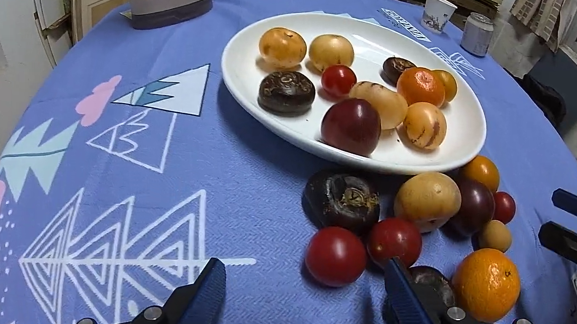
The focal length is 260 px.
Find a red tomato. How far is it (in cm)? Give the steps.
Location: (336, 255)
Edge pixels: (308, 243), (363, 270)
Span in pixels = sqrt((363 - 308)^2 + (270 - 243)^2) = 61 px
Physical span: about 3.1 cm
Depth = focal length * physical span / span in pixels = 260 * 3.1 / 61 = 13.2 cm
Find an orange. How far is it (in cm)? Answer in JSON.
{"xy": [418, 84], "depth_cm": 19.7}
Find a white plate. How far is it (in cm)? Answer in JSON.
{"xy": [373, 42], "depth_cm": 28.6}
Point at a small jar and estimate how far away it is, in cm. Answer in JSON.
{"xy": [476, 37], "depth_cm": 38.0}
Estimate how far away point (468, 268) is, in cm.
12.3
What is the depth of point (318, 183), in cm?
14.9
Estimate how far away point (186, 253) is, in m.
0.135
